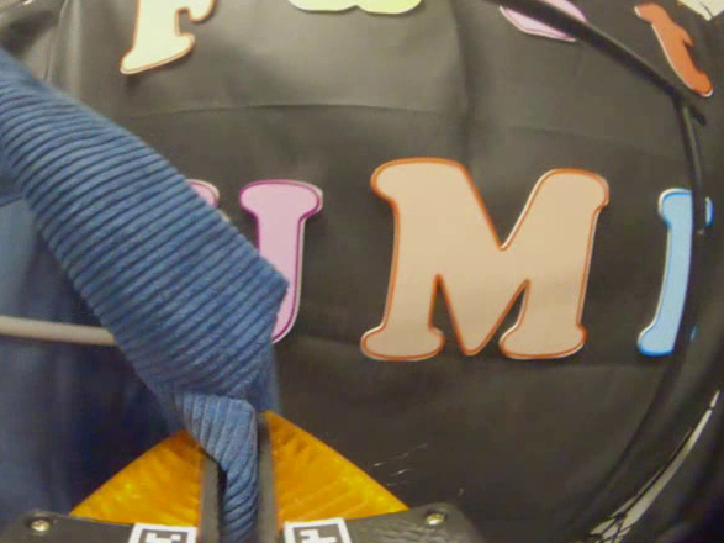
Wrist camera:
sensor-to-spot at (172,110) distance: 54.6 cm
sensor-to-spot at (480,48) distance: 52.6 cm
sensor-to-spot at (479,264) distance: 52.2 cm
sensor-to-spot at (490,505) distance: 55.3 cm
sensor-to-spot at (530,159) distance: 51.5 cm
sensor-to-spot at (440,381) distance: 55.7 cm
